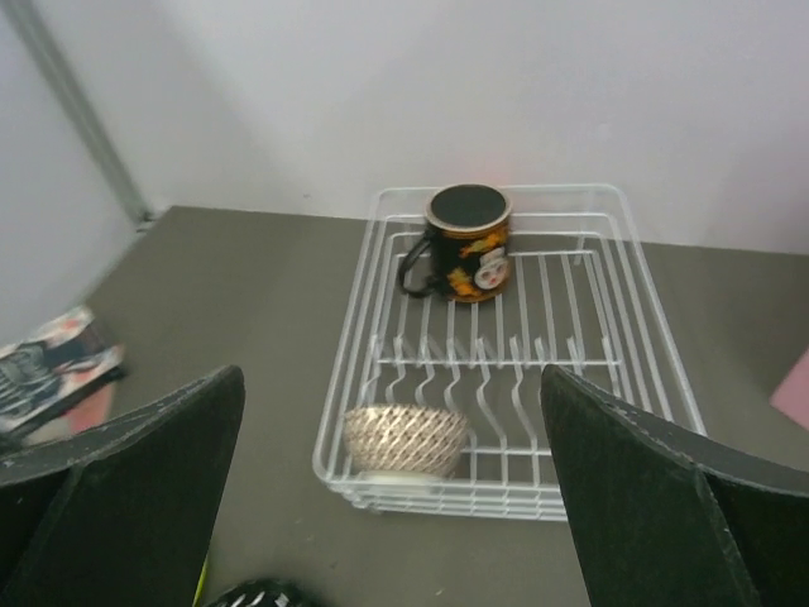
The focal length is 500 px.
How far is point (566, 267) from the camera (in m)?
0.680
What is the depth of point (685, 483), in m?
0.075
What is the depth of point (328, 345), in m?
0.628
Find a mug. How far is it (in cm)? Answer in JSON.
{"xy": [464, 239], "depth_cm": 55.9}
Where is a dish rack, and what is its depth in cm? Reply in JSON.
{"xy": [579, 309], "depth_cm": 62.6}
